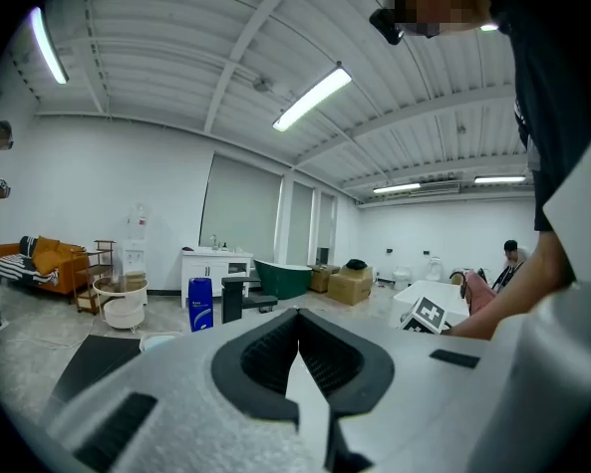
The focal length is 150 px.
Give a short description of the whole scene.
A wide-angle view shows a large white room with a ribbed ceiling, long bright lights and window blinds. There is an orange sofa on the left, a white cabinet and a dark green bathtub near the windows, and cardboard boxes beside them. A person stands close by on the right, with others further off, and black gripper jaws are in the foreground.
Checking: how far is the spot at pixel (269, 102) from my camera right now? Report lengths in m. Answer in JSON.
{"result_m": 1.69}
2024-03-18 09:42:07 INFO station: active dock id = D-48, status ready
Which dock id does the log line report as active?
D-48
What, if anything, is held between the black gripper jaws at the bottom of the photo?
Nothing that can be seen.
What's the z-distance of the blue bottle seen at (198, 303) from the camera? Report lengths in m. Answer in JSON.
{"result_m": 0.29}
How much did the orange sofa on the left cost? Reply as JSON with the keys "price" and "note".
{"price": null, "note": "The photo doesn't show what the sofa cost, so I can't tell."}
